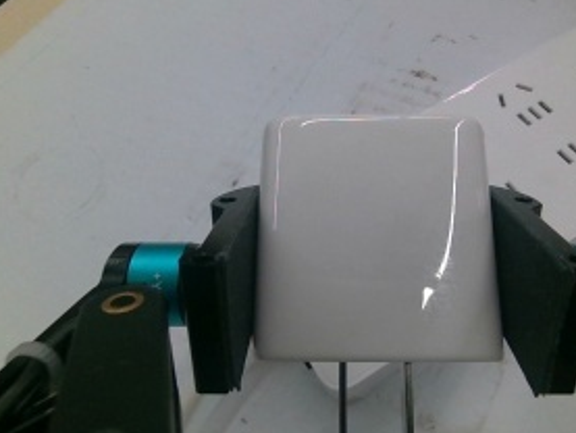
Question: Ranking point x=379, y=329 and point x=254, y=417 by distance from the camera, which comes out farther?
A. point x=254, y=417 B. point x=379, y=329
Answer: A. point x=254, y=417

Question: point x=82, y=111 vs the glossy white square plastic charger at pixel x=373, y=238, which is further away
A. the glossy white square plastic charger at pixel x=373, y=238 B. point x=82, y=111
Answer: B. point x=82, y=111

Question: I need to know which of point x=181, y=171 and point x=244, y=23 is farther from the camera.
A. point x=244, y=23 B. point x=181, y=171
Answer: A. point x=244, y=23

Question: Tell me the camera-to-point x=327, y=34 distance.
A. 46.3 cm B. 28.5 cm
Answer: B. 28.5 cm

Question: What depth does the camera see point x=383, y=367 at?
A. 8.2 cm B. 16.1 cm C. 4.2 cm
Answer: B. 16.1 cm

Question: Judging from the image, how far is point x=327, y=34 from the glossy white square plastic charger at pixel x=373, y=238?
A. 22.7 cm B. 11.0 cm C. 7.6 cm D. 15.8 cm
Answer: A. 22.7 cm

